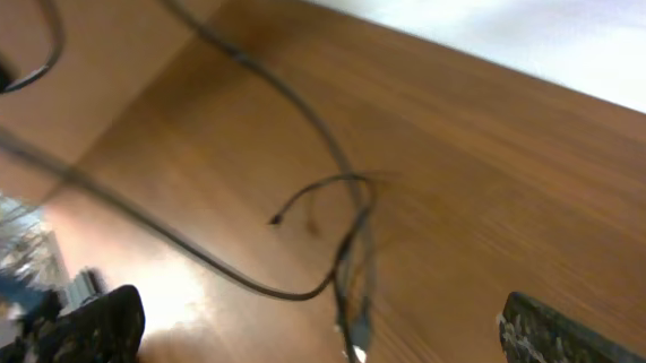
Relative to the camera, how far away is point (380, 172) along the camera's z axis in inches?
22.35

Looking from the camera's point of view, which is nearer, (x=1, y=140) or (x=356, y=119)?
(x=356, y=119)

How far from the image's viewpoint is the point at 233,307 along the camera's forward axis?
22.56 inches

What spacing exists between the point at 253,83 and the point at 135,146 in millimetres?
339

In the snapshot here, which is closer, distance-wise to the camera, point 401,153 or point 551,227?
point 551,227

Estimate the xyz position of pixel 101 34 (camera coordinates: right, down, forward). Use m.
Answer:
(-0.510, -0.339, 0.835)

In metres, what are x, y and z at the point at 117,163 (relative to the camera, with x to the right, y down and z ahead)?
(-0.495, -0.044, 0.884)

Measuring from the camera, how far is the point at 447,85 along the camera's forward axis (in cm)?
58.7

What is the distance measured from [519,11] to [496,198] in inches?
9.35

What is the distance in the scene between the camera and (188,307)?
61.0 centimetres

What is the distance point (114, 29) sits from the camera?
84.6 cm

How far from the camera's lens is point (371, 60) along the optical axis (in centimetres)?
68.1

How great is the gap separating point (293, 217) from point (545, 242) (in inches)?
13.95

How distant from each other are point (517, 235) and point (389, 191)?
0.179 metres

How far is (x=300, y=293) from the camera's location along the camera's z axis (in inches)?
21.11

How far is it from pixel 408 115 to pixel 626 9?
0.293m

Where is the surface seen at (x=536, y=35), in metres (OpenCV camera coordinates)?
(0.275, -0.188, 0.461)

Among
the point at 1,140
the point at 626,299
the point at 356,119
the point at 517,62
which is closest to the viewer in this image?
the point at 626,299

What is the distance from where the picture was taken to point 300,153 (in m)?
0.655

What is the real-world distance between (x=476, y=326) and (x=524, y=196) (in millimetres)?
173

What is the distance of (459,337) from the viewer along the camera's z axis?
42.7 centimetres

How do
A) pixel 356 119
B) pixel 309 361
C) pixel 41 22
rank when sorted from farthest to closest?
pixel 41 22
pixel 356 119
pixel 309 361

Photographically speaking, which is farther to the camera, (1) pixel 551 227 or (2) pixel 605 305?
(1) pixel 551 227
